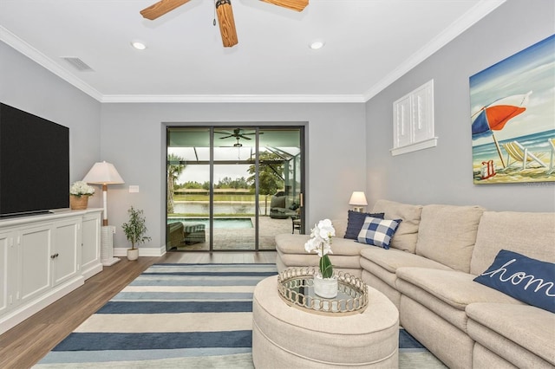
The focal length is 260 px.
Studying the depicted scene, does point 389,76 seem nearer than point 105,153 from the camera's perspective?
Yes

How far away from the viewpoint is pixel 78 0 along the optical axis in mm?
2188

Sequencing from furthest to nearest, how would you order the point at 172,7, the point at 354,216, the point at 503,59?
the point at 354,216, the point at 503,59, the point at 172,7

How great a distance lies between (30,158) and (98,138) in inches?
71.2

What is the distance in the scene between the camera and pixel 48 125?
2.93 metres

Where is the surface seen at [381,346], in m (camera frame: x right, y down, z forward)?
(0.51, 0.80, 1.30)

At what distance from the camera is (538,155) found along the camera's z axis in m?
1.85

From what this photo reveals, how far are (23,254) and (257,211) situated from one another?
314 cm

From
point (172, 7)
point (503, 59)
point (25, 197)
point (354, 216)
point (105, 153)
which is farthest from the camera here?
point (105, 153)

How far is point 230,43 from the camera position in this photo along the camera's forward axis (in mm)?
2061

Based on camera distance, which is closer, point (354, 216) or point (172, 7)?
point (172, 7)

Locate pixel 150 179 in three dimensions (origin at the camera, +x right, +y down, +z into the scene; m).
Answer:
(-2.12, -0.08, 4.41)

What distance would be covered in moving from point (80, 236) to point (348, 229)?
3.26m

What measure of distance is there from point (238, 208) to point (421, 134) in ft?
10.4

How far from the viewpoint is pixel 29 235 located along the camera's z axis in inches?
94.8

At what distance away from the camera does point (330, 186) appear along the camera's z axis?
449cm

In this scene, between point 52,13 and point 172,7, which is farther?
point 52,13

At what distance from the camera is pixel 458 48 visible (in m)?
2.56

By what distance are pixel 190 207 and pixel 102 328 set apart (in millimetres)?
2837

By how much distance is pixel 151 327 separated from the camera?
2113mm

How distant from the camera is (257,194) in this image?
190 inches

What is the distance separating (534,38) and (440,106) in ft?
3.08

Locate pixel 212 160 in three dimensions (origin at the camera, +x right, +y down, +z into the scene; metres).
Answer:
(-1.18, -0.43, 4.80)
